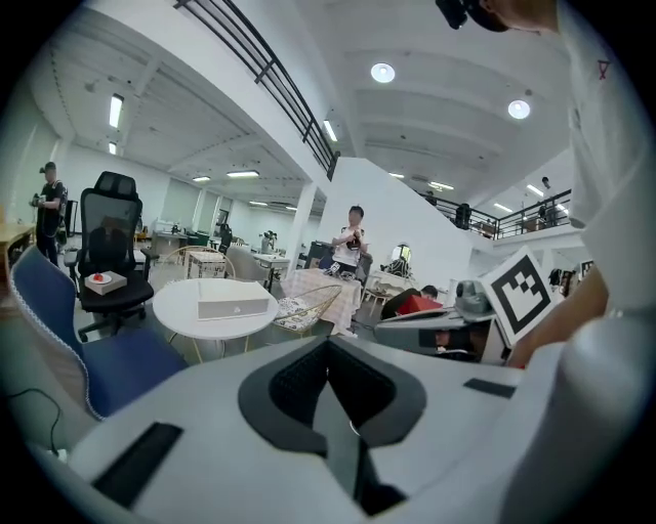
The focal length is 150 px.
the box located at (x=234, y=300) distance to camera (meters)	0.45
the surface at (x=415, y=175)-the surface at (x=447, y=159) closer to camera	surface at (x=447, y=159)
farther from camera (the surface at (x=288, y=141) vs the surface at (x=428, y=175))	surface at (x=428, y=175)
